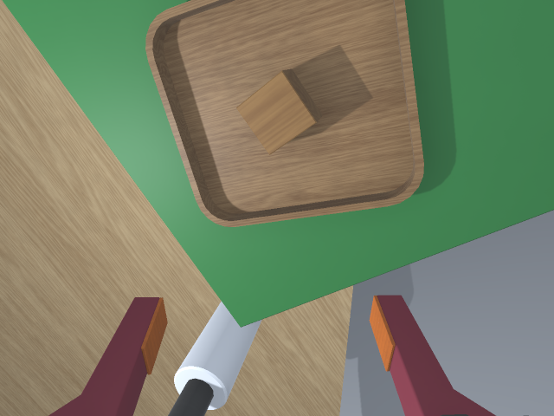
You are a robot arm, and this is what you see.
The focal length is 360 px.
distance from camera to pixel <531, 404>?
493mm
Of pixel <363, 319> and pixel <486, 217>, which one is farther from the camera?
pixel <363, 319>
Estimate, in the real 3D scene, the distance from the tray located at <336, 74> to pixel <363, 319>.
666mm
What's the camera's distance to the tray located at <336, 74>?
353mm
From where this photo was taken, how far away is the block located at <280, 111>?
338mm
